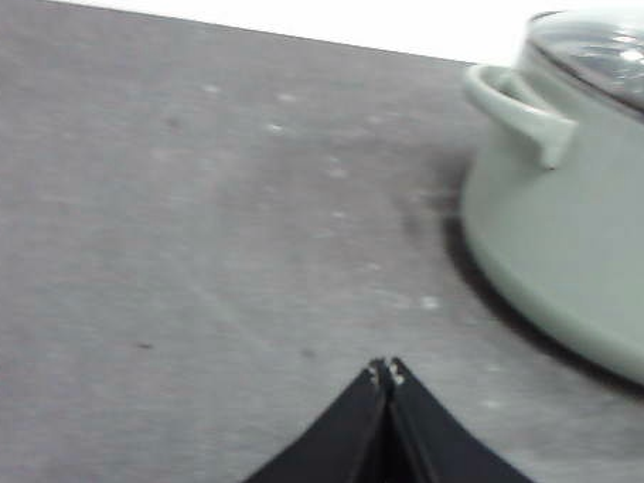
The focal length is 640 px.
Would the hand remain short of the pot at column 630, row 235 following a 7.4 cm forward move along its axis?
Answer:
Yes
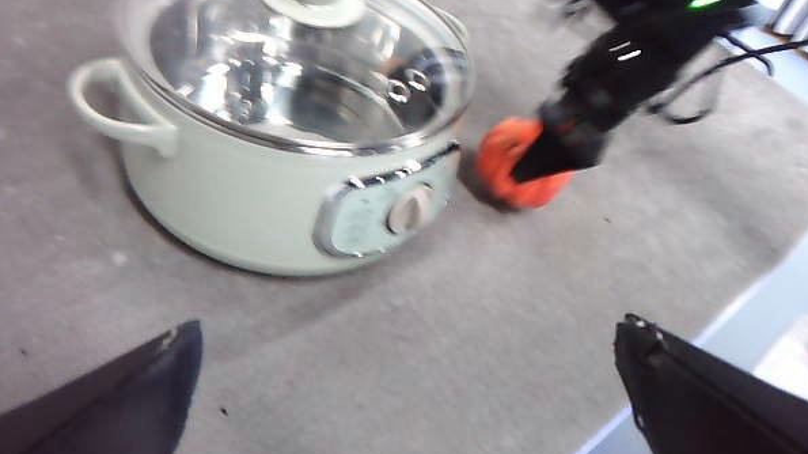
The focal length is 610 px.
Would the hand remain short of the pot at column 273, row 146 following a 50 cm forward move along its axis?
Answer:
No
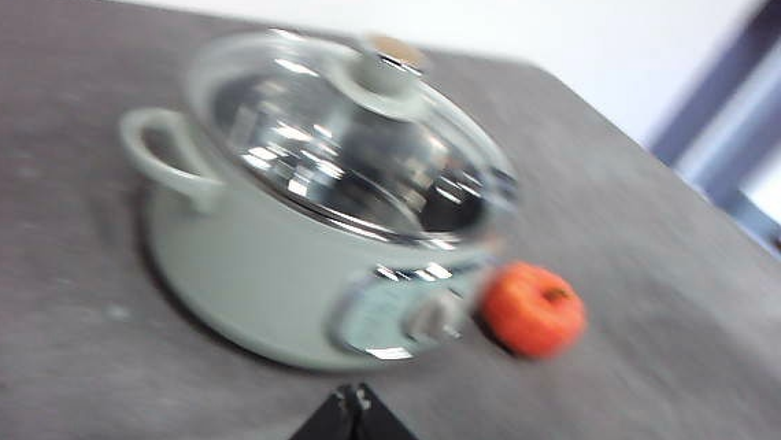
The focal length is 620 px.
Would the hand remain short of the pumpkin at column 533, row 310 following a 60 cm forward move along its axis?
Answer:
No
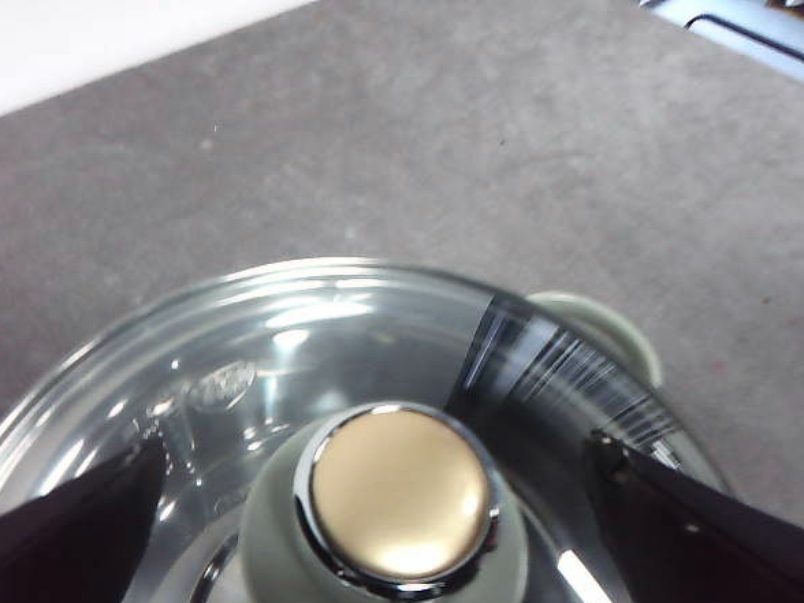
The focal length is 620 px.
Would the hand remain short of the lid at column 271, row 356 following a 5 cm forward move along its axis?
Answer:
Yes
